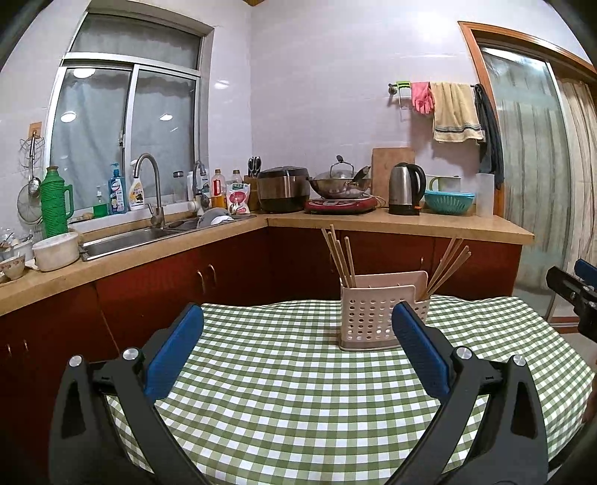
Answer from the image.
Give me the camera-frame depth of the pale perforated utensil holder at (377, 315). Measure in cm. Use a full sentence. The pale perforated utensil holder at (377, 315) is at a depth of 40.0 cm.
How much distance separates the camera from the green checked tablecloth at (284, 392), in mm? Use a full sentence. The green checked tablecloth at (284, 392) is at a depth of 328 mm.
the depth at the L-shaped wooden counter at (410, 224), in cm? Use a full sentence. The range from the camera to the L-shaped wooden counter at (410, 224) is 73.3 cm.
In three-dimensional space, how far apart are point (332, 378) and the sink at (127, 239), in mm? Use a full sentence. The distance separating point (332, 378) and the sink at (127, 239) is roughly 918 mm.
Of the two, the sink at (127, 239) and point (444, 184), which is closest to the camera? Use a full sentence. Looking at the sink at (127, 239) and point (444, 184), what sits nearer the lens is the sink at (127, 239).
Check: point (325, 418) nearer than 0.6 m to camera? yep
